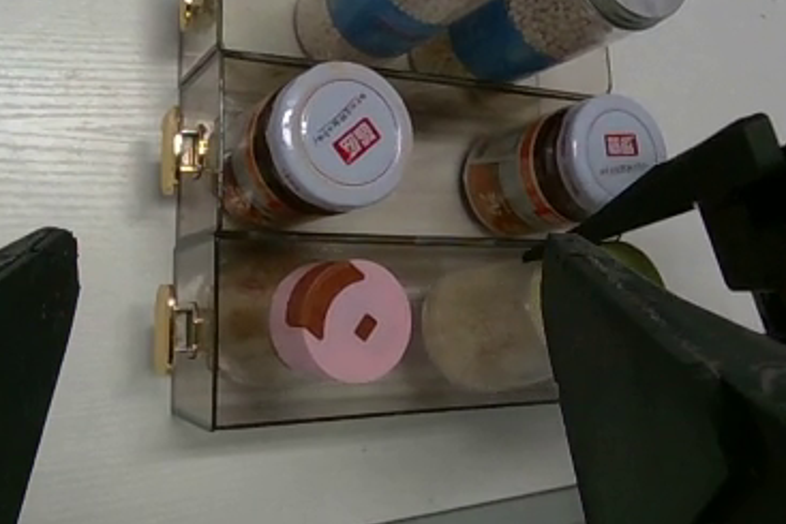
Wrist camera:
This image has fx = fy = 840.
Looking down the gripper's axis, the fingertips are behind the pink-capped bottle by 0.072 m.
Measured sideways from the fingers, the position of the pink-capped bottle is 0.007 m to the right.
